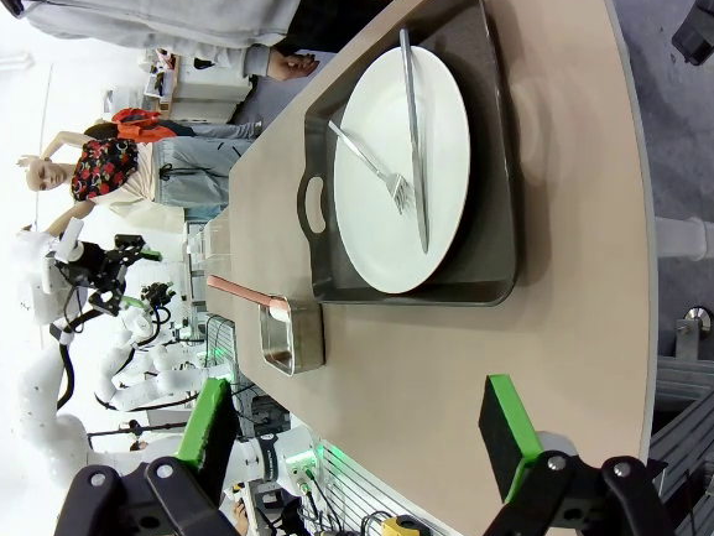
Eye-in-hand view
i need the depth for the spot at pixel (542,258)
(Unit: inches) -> around 12.6 in
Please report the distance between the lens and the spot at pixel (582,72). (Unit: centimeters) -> around 27.2 cm
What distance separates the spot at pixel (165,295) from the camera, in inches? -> around 92.9 in
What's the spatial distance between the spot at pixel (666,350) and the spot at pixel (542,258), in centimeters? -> around 96.2 cm
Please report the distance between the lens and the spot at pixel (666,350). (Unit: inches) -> around 38.2 in
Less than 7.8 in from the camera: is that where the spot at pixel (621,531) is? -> yep
